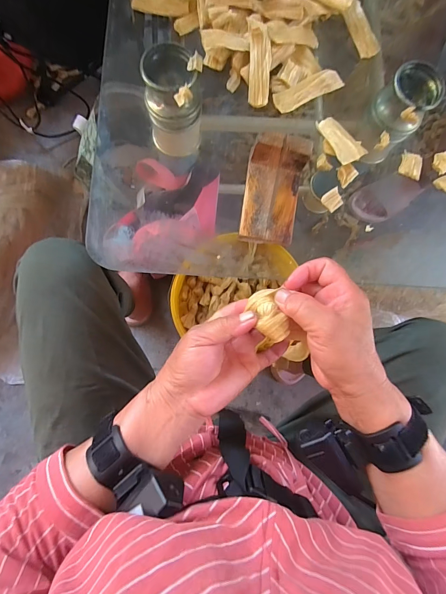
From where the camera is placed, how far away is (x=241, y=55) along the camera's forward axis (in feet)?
1.29

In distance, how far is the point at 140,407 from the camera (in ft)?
0.92

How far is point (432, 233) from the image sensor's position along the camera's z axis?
15.86 inches

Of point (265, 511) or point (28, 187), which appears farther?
point (28, 187)

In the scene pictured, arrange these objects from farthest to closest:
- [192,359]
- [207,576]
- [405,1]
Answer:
[405,1]
[192,359]
[207,576]

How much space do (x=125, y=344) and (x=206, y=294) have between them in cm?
27.8

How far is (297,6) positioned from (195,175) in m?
0.28

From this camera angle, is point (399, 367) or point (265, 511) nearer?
point (265, 511)

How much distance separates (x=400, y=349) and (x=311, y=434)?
0.19 metres

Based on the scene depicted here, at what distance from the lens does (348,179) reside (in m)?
0.39

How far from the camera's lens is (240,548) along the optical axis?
0.741 ft

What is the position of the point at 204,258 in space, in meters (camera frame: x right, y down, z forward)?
(-0.036, -0.077, 0.637)

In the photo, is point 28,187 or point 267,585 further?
point 28,187

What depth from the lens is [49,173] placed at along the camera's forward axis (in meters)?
0.78

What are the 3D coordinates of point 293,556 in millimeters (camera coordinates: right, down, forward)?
(51, 187, 229)

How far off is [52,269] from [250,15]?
39.7 centimetres

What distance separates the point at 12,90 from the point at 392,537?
1134 mm

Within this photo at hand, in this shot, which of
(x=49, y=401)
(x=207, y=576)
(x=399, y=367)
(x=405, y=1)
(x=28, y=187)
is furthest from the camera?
(x=405, y=1)

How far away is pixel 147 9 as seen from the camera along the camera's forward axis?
40.5 cm

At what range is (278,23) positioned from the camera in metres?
0.40

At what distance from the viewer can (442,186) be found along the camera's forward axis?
0.40m

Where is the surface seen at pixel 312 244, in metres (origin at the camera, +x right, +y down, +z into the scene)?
(0.244, -0.144, 0.860)

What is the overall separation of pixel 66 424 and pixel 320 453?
0.26 metres
